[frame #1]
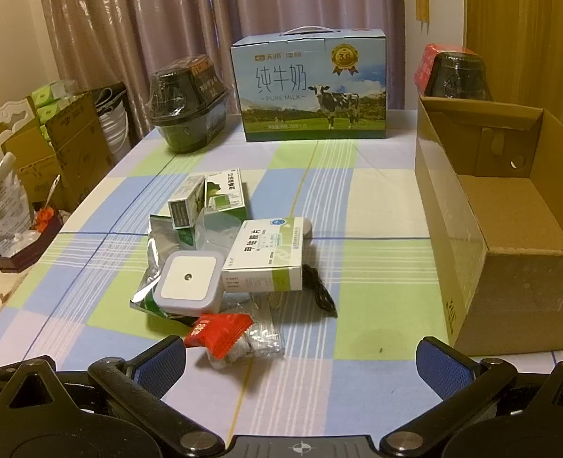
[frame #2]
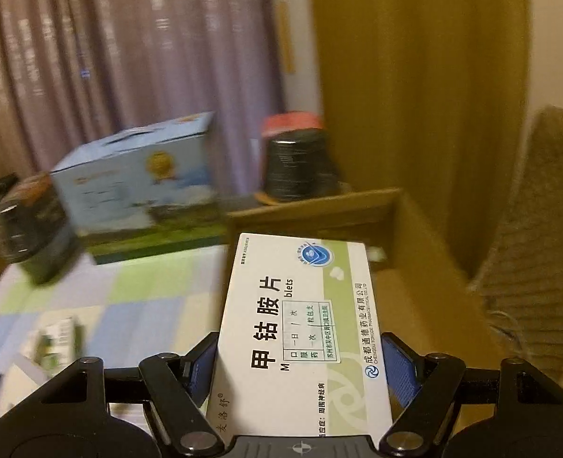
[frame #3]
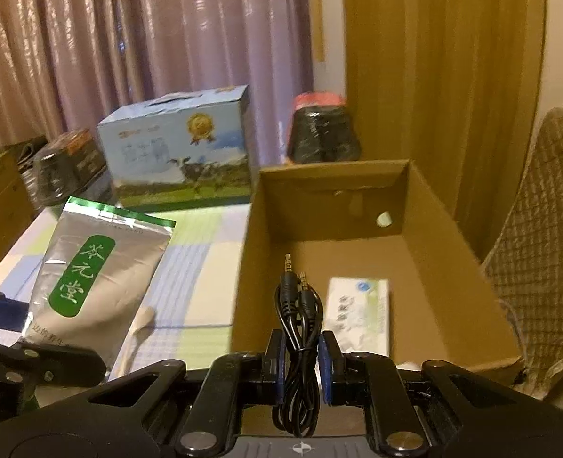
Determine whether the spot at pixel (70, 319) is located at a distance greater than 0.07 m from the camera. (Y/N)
Y
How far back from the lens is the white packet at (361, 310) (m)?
0.391 m
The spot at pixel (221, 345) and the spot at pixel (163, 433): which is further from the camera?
the spot at pixel (221, 345)
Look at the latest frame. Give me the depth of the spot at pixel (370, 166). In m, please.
0.473 m
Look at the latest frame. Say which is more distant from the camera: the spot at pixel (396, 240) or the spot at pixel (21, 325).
the spot at pixel (396, 240)
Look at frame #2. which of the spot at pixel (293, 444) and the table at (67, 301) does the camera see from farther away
the table at (67, 301)
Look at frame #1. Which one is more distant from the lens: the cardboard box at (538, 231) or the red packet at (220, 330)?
the cardboard box
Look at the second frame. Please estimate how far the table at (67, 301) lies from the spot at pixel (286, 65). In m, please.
0.857 m
